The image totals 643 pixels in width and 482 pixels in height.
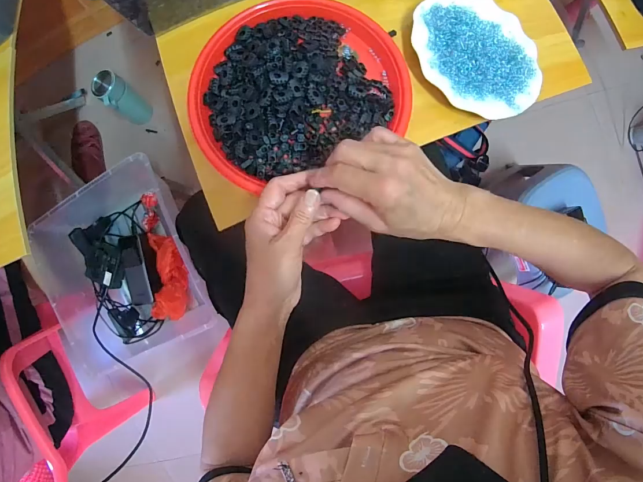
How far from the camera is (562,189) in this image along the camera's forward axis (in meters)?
0.644

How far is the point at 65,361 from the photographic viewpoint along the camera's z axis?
55.7 centimetres

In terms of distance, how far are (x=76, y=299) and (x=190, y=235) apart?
334 millimetres

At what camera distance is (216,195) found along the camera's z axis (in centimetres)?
37.8

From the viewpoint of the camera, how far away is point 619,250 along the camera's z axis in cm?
25.6

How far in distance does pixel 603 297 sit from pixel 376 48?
14.33 inches

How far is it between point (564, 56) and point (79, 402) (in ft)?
3.620

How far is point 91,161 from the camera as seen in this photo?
0.809 m

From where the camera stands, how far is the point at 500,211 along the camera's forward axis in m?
0.287

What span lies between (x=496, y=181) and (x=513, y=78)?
555mm

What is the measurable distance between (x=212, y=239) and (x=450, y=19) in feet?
1.408

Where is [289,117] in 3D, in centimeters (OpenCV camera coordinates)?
(-3.5, -12.8, 35.7)

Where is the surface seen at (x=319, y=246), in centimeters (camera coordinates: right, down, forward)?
(-0.4, 1.4, 86.5)

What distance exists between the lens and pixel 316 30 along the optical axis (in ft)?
1.213

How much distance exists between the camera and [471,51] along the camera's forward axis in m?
0.368

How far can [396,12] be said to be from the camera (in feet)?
1.290

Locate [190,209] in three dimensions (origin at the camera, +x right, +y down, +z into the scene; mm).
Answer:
(-183, -42, 478)
